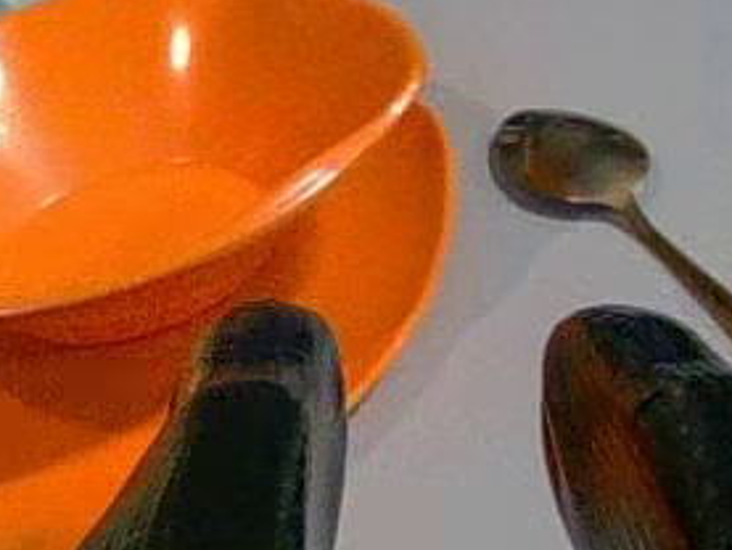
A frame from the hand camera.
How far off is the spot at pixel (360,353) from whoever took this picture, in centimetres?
Maybe 27.0 centimetres.
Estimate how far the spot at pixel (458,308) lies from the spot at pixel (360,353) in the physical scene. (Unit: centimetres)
About 3.8 centimetres apart.
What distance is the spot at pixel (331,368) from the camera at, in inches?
Looks like 3.6 inches.
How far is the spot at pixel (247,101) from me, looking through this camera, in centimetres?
About 35.1 centimetres.
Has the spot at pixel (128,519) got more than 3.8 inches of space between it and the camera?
no
